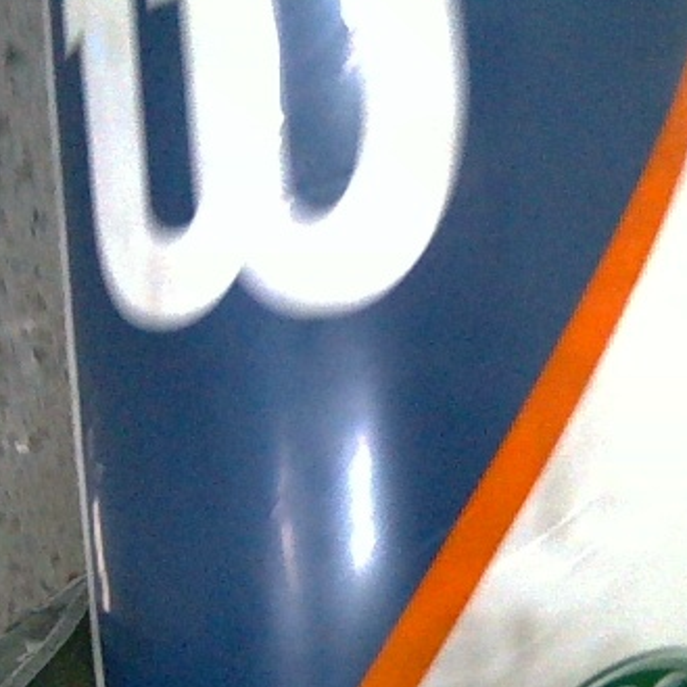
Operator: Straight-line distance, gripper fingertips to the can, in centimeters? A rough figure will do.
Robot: 5 centimeters.
